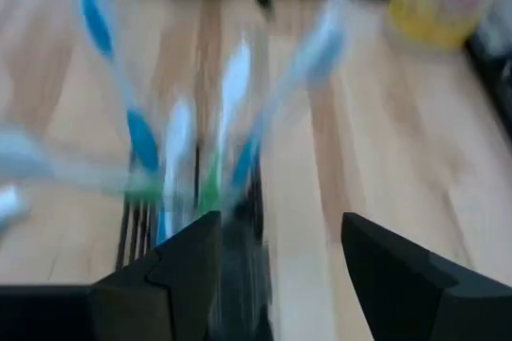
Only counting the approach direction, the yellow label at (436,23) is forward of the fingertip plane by 30.6 centimeters.
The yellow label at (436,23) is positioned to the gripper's right.
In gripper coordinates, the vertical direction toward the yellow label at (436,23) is up.
